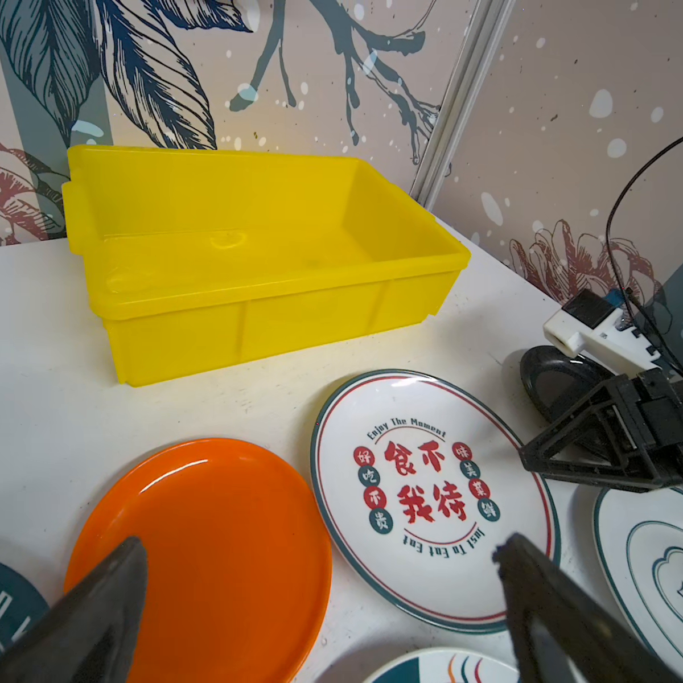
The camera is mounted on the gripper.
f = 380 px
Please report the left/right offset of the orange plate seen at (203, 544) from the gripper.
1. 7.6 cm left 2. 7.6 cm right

1.

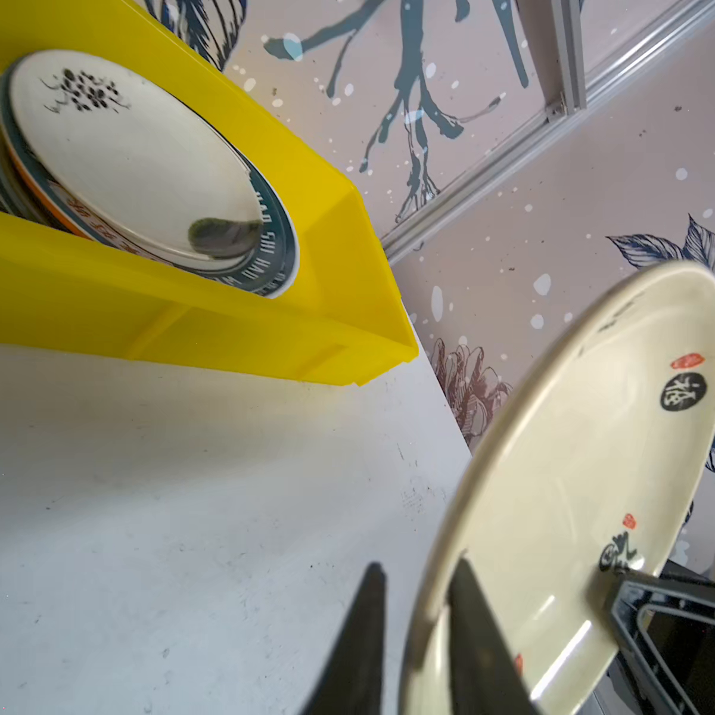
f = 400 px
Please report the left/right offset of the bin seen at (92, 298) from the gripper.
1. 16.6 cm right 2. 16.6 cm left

2.

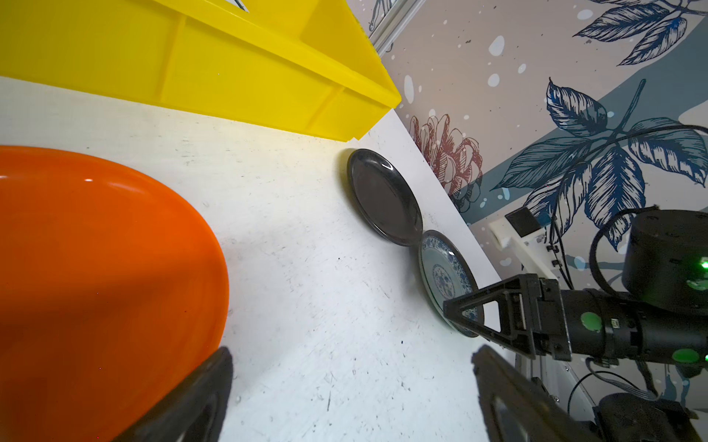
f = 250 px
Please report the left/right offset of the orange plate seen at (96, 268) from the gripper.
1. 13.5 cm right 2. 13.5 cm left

2.

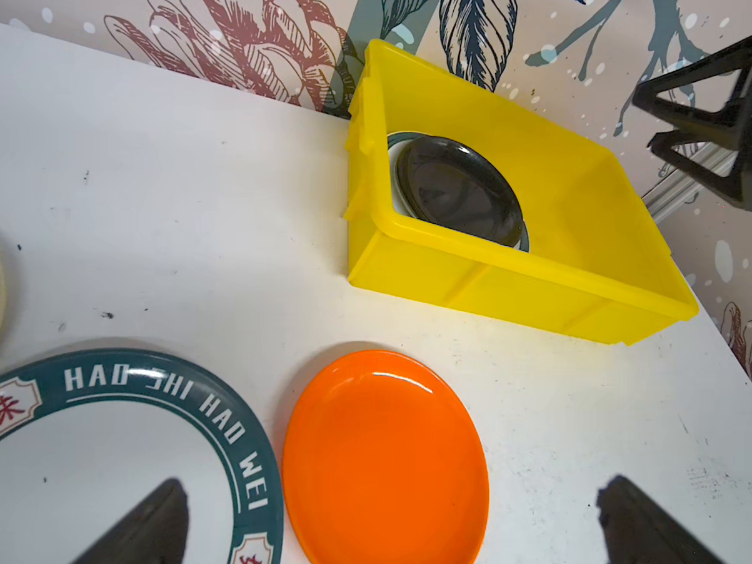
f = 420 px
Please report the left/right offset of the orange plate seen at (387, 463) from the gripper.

0.3 cm left

